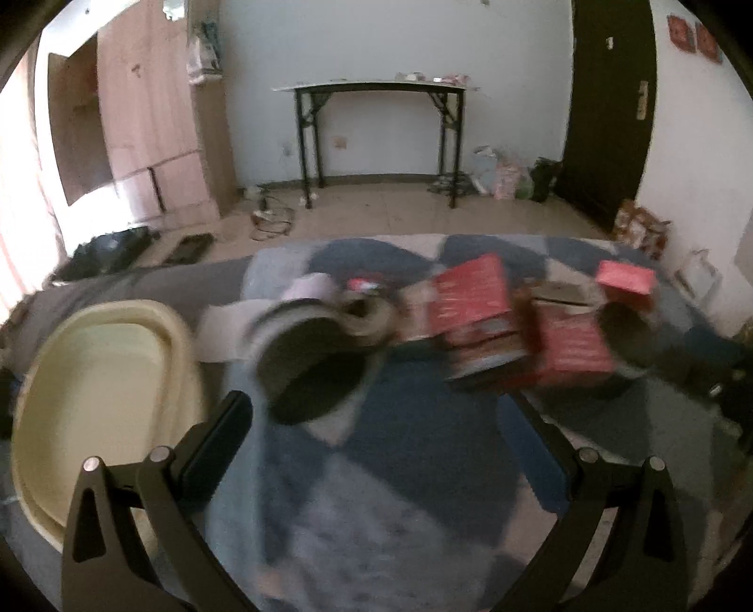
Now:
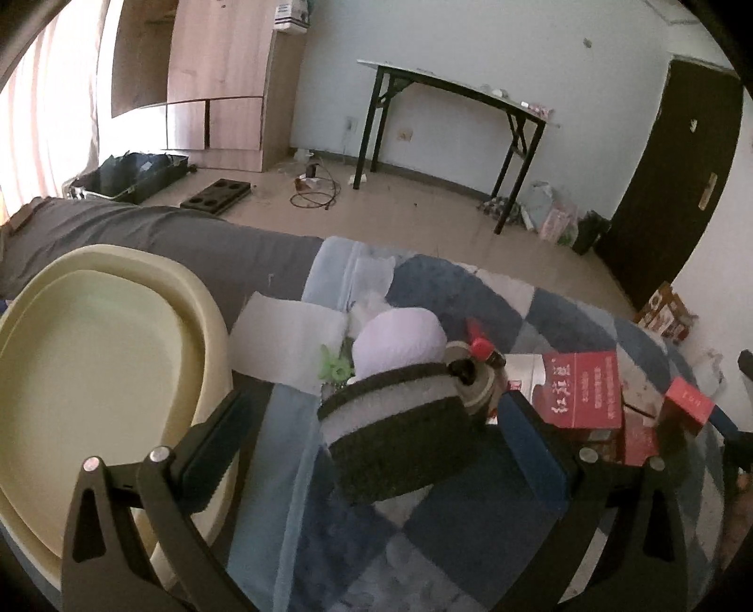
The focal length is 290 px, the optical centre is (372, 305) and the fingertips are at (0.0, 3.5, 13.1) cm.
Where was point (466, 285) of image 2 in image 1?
[373, 250]
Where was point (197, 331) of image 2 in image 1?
[172, 343]
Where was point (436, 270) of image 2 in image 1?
[345, 247]
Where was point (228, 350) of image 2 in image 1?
[195, 349]
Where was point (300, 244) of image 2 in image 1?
[239, 262]
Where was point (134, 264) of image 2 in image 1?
[119, 311]
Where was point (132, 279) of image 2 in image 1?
[120, 322]
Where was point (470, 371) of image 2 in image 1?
[362, 306]
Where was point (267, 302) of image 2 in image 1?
[217, 308]
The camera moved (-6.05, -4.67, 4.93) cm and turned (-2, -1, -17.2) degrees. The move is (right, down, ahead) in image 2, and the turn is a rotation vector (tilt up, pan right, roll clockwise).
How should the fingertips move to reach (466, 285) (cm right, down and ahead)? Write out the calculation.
Match in image 1: (373, 250)
Lens distortion: small
With the camera's turn undone = (373, 250) rotated by (2, 1, 17.2) degrees = (396, 243)
Disparity in x = 396 - 466 = -70 px
Pixels from centre = 396 - 372 = 24 px
Depth = (focal length * move right - pixels from centre * move ahead) / disparity = (290 * (-6.05) - 24 * 4.93) / (-70) = (-1754.5 - 118.32) / (-70) = -1872.82 / (-70) = 26.8 cm
Right of the camera ~ 8.9 cm
Down from the camera ~ -1.9 cm
From the fingertips = (right, down, depth) - fingertips = (8.9, -1.9, 26.8) - (0.0, 3.5, 13.1) = (8.9, -5.4, 13.7) cm
Would the fingertips close on that exact spot? no
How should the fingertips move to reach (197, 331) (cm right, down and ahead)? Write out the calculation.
Match in image 1: (172, 343)
Lens distortion: too large to triangulate
Estimated depth ~ 16.0 cm
Right of the camera ~ -11.1 cm
Down from the camera ~ 1.6 cm
From the fingertips = (right, down, depth) - fingertips = (-11.1, 1.6, 16.0) - (0.0, 3.5, 13.1) = (-11.1, -1.9, 2.9) cm
Would the fingertips close on that exact spot? no
